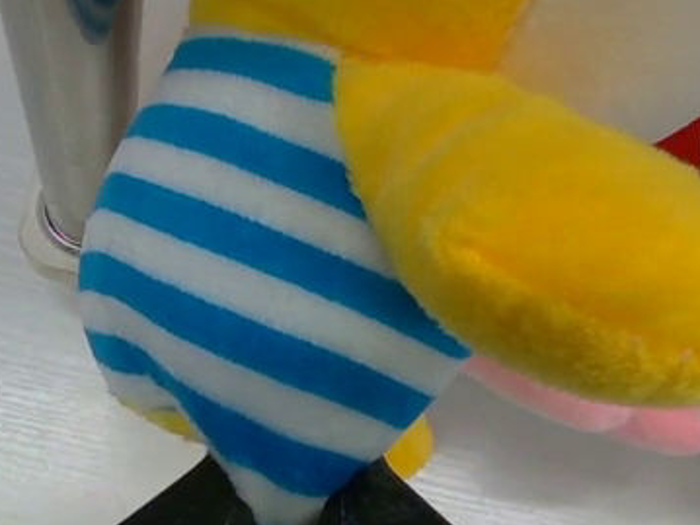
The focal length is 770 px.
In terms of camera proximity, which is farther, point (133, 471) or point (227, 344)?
point (133, 471)

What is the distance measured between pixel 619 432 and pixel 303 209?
0.529 ft

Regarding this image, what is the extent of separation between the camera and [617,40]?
0.084 metres

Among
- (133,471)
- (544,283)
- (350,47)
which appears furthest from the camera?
(133,471)

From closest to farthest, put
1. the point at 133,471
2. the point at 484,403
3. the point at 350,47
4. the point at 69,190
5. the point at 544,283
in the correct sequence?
the point at 544,283 → the point at 350,47 → the point at 69,190 → the point at 133,471 → the point at 484,403

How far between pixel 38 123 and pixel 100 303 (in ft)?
0.265

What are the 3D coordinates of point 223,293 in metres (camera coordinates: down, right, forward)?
(0.004, -0.014, 0.087)

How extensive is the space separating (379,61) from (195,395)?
0.043 meters

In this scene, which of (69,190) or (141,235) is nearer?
(141,235)

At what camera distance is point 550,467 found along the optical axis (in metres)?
0.325

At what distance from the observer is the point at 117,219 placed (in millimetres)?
92

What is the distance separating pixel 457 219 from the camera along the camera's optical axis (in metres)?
0.068

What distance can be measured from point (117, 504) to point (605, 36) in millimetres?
249

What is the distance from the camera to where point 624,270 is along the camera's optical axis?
0.063 metres

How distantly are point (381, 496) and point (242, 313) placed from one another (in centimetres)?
3.0

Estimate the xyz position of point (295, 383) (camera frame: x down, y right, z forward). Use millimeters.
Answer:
(14, -6, 87)

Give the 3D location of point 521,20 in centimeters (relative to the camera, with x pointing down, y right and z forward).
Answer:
(-2.5, 1.7, 8.1)

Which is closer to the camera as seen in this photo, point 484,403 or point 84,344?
point 84,344

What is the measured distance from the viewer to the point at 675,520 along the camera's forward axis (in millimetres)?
335

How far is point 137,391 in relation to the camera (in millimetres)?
96

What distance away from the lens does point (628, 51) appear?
85 millimetres

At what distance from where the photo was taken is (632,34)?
8.4cm

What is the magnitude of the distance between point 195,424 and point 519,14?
59mm
